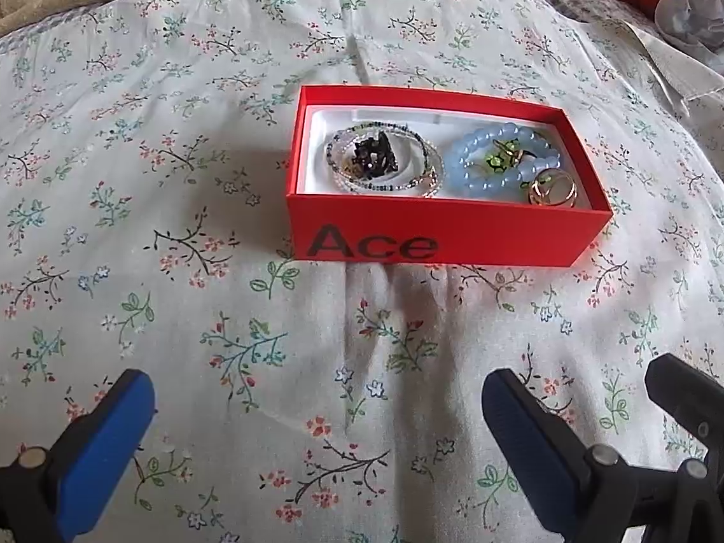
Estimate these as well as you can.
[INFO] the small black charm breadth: 2.2cm
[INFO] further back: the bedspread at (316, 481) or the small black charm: The small black charm
